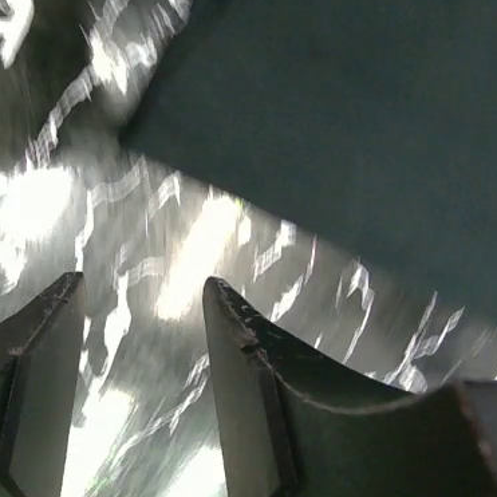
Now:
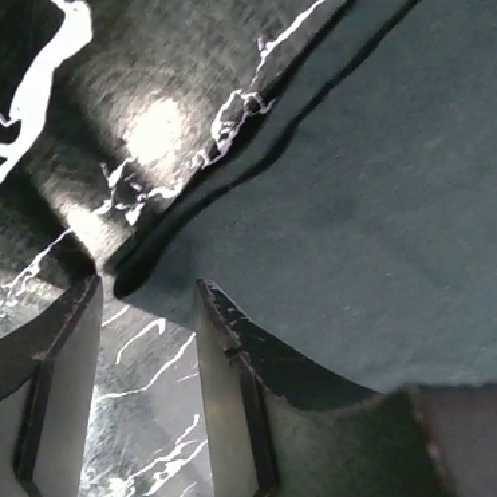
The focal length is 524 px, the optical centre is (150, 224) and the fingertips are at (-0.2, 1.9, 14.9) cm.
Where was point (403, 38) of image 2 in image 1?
out of view
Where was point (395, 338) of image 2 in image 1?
[435, 204]
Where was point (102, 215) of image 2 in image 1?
[96, 81]
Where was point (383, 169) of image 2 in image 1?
[341, 7]
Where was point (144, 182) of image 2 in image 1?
[123, 47]
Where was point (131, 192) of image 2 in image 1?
[115, 57]
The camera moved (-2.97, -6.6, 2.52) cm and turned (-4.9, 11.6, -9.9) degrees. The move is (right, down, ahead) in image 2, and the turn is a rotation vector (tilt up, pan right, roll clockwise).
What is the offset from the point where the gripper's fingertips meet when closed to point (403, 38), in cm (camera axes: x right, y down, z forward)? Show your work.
Match in image 1: out of view, so can't triangulate
Depth ≈ 14.0 cm
Right of the camera = (x - centre x) × depth / focal length = (403 - 150) × 14.0 / 524 = 6.8 cm
Down from the camera = (y - centre y) × depth / focal length = (38 - 224) × 14.0 / 524 = -5.0 cm
From the fingertips = (right, down, depth) - fingertips = (6.8, -5.0, 14.0) - (-0.2, 1.9, 14.9) = (7.0, -6.9, -0.9) cm
If I closed now, would that point be between the fingertips? no
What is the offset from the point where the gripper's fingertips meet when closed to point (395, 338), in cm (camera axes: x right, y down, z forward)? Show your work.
Match in image 1: (435, 204)
Lens distortion: small
With the camera's turn undone = (435, 204) rotated by (4.9, -11.6, 9.9) degrees = (314, 199)
Shift in y = 199 - 338 = -139 px
Pixels from centre = 199 - 224 = -25 px
Depth = (focal length × move down - pixels from centre × move ahead) / shift = (524 × (-6.6) - (-25) × 2.52) / (-139) = (-3458.4 - (-63)) / (-139) = -3395.4 / (-139) = 24.4 cm
Right of the camera ≈ 11.6 cm
Down from the camera ≈ 5.4 cm
From the fingertips = (right, down, depth) - fingertips = (11.6, 5.4, 24.4) - (-0.2, 1.9, 14.9) = (11.8, 3.5, 9.5) cm
If I closed now, would that point be between the fingertips? no
